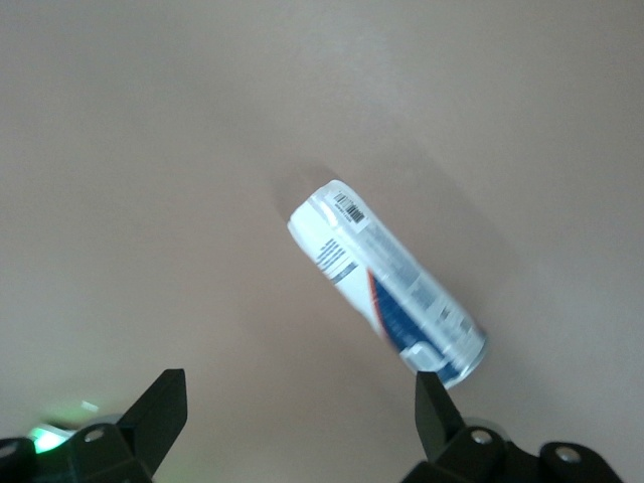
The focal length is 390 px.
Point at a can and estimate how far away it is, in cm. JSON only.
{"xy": [410, 311], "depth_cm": 34.3}
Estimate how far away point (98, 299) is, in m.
0.492
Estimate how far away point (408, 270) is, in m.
0.353
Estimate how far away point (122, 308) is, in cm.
48.7
